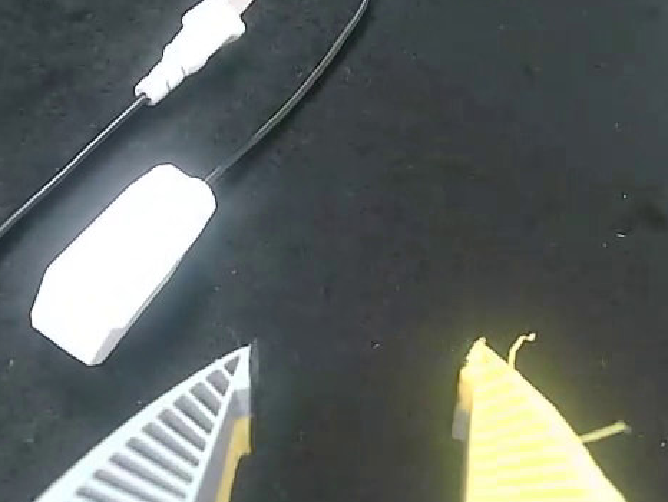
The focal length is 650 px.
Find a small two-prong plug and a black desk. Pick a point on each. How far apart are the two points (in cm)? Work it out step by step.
Small two-prong plug: pixel (194, 42), depth ≈ 20.3 cm
Black desk: pixel (522, 154), depth ≈ 26.5 cm
Gap in the image plane ≈ 12.3 cm
Depth gap = 26.5 - 20.3 = 6.2 cm
Distance = √(gap in the image plane² + depth gap²) = √(12.3² + 6.2²) = 13.8 cm
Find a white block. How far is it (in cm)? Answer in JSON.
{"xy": [121, 266], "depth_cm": 15.2}
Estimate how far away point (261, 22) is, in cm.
23.7
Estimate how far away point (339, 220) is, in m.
0.216
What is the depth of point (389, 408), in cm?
19.7
